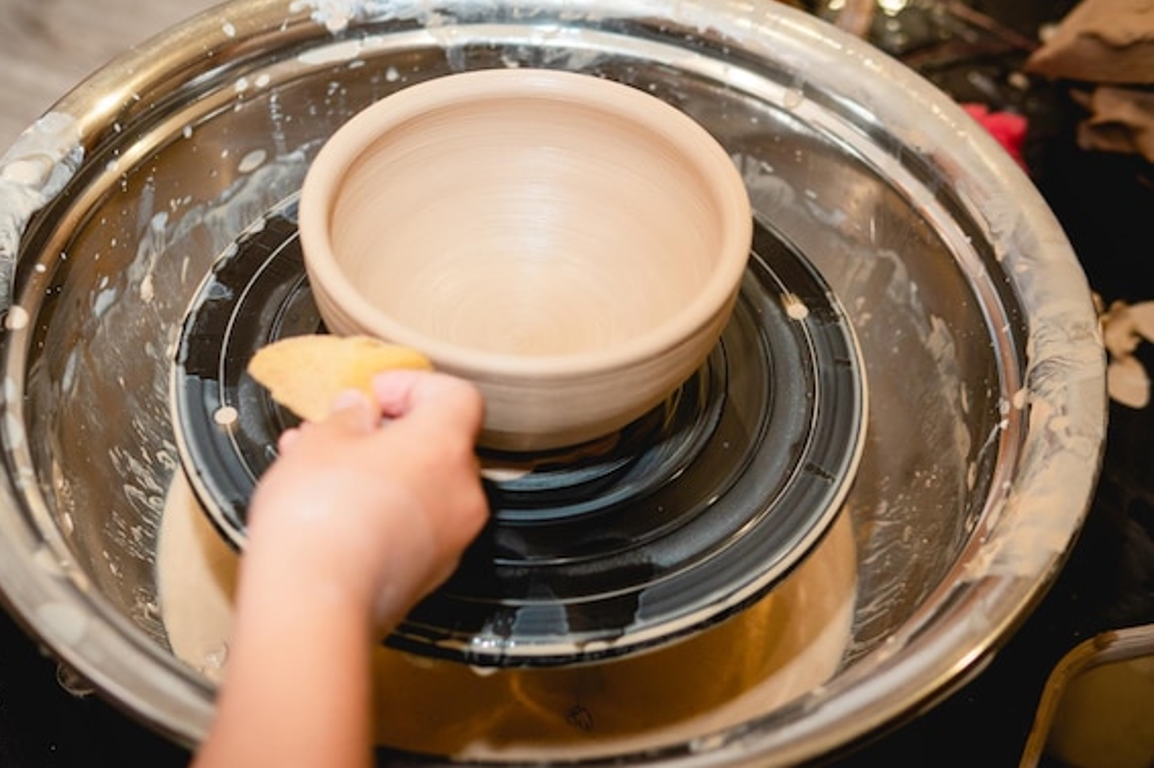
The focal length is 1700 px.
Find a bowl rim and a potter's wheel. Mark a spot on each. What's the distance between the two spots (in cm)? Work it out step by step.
Bowl rim: at (527, 90), depth ≈ 74.4 cm
Potter's wheel: at (592, 498), depth ≈ 71.3 cm
Offset in the image plane ≈ 17.7 cm
Depth offset = 74.4 - 71.3 = 3.1 cm
Distance = sqrt(offset in the image plane^2 + depth offset^2) = sqrt(17.7^2 + 3.1^2) = 18.0 cm
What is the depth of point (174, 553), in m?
0.79
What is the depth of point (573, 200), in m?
0.77
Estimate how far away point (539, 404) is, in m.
0.66
